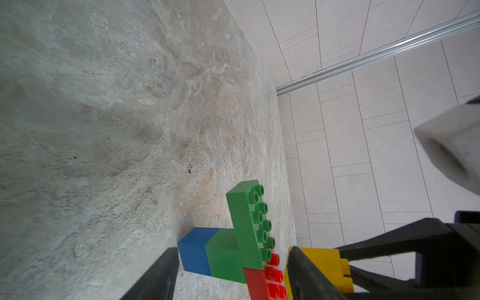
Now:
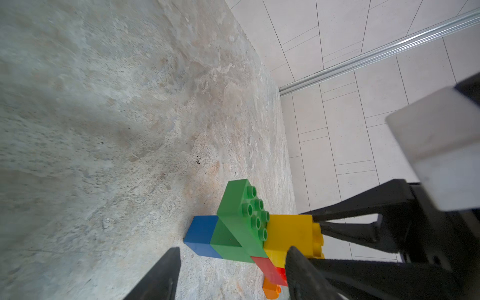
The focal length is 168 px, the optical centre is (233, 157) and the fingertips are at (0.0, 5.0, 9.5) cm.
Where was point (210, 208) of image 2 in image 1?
[202, 220]
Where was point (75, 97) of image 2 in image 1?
[40, 105]
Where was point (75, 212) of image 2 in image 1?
[38, 242]
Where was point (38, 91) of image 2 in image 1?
out of view
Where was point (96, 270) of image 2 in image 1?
out of view
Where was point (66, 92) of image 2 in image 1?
[28, 99]
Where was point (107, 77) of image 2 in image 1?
[82, 81]
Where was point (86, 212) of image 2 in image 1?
[53, 241]
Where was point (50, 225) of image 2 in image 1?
[5, 261]
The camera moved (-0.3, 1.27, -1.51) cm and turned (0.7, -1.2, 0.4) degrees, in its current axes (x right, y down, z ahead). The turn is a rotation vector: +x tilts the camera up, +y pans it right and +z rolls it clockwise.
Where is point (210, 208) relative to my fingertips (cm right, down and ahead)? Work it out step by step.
Same point in image 1: (202, 220)
Lens distortion: small
With the camera's turn undone = (202, 220) rotated by (-0.7, 1.2, -0.4) degrees = (206, 222)
Disparity in y = 222 - 208 = 14 px
Pixels from centre = 222 - 157 = 65 px
Depth = (focal length * move down - pixels from centre * move ahead) / disparity = (168 * 1.27 - 65 * (-1.51)) / 14 = (213.36 - (-98.15)) / 14 = 311.51 / 14 = 22.3 cm
Right of the camera: about -3.0 cm
Down from the camera: about 6.3 cm
Offset = (right, down, depth) - fingertips = (-3.0, 6.3, 22.3) - (0.0, 5.0, 9.5) = (-3.0, 1.3, 12.8) cm
Would the fingertips close on that exact spot? no
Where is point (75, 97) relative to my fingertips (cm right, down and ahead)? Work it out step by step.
Same point in image 1: (40, 105)
Lens distortion: small
With the camera's turn undone = (40, 105) rotated by (-0.7, 1.2, -0.4) degrees = (48, 110)
Disparity in x = 48 - 75 = -27 px
Pixels from centre = 48 - 233 = -185 px
Depth = (focal length * move right - pixels from centre * move ahead) / disparity = (168 * (-0.3) - (-185) * (-1.51)) / (-27) = (-50.4 - 279.35) / (-27) = -329.75 / (-27) = 12.2 cm
Right of the camera: about -11.4 cm
Down from the camera: about -4.2 cm
Offset = (right, down, depth) - fingertips = (-11.4, -4.2, 12.2) - (0.0, 5.0, 9.5) = (-11.4, -9.2, 2.7) cm
Would the fingertips close on that exact spot? no
